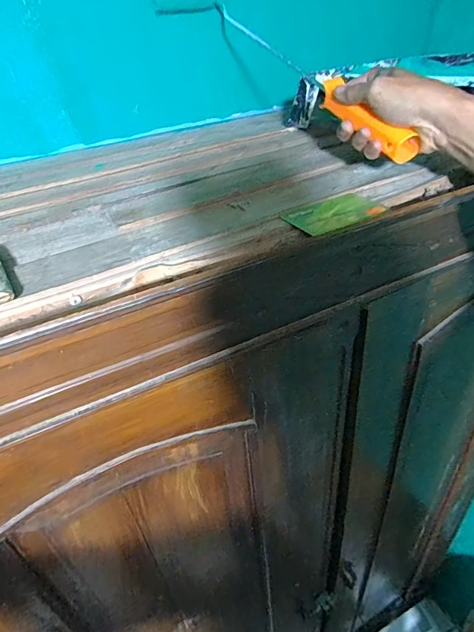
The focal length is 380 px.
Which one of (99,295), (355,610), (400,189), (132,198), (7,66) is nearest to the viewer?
(99,295)

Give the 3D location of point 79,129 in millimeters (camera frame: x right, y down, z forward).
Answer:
(-293, -344, 693)

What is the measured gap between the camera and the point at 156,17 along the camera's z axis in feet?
2.215

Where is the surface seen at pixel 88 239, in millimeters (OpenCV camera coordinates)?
(-140, -71, 352)

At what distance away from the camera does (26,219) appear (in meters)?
0.403

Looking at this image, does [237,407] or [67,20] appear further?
[67,20]

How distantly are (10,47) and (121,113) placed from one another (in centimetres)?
19.4

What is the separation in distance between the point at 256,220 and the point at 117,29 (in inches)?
22.27

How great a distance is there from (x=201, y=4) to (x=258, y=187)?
52.9cm

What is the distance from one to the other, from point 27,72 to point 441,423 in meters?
1.116

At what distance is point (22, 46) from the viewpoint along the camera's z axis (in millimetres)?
599

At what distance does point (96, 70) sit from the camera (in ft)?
2.186

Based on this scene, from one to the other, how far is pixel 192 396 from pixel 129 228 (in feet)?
0.575

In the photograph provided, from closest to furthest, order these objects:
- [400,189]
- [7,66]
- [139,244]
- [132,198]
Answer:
[139,244], [400,189], [132,198], [7,66]

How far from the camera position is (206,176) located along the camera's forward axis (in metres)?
0.456

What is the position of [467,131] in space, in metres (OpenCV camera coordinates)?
(0.181, -0.146, 0.308)

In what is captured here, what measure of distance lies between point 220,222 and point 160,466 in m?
0.270

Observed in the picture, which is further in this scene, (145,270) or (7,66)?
(7,66)

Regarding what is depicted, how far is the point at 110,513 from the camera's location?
43.0 cm

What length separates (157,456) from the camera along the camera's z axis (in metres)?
0.418

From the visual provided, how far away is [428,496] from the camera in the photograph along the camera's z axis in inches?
41.98

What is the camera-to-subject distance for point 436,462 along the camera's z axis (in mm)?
1001

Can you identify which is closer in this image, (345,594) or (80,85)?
(80,85)
